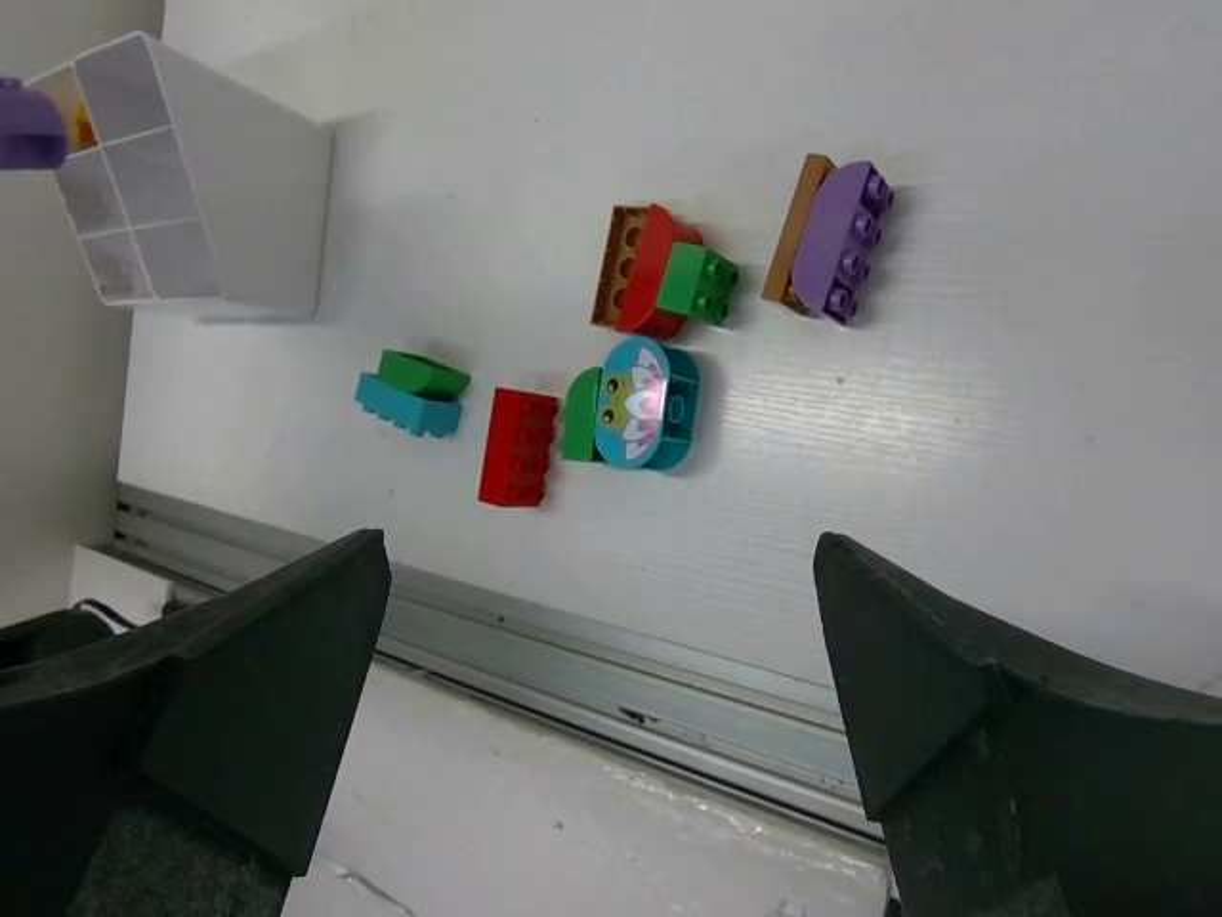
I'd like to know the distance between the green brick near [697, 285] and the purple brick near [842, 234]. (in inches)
2.7 in
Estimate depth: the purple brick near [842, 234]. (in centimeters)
30.1 cm
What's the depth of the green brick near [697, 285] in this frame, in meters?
0.339 m
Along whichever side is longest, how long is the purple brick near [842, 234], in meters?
0.063 m
